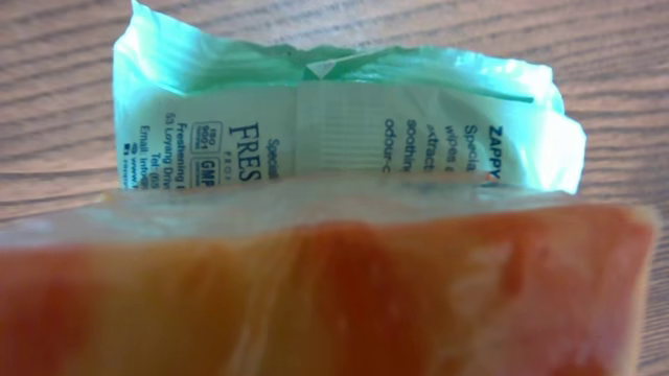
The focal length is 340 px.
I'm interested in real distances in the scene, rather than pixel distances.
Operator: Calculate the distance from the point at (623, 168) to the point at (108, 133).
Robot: 25.0 cm
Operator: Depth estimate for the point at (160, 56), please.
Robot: 14.4 cm
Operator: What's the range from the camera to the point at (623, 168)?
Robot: 17.4 cm
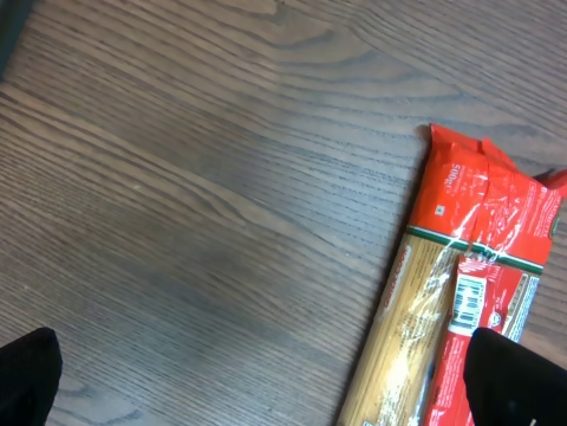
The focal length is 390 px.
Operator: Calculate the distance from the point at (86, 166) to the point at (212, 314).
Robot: 12.8 cm
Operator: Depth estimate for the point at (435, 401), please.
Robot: 22.4 cm
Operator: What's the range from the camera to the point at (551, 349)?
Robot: 26.8 cm
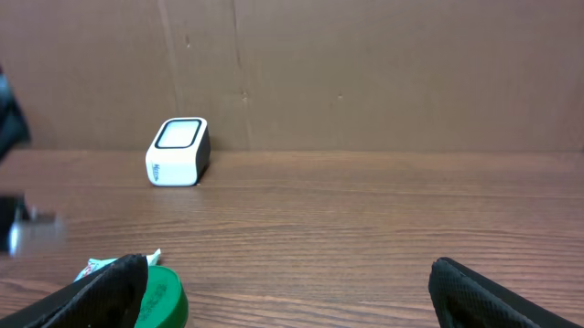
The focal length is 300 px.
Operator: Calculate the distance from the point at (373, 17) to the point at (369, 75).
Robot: 9.8 cm
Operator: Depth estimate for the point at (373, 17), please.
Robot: 51.2 cm
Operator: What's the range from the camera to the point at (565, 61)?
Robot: 50.6 cm
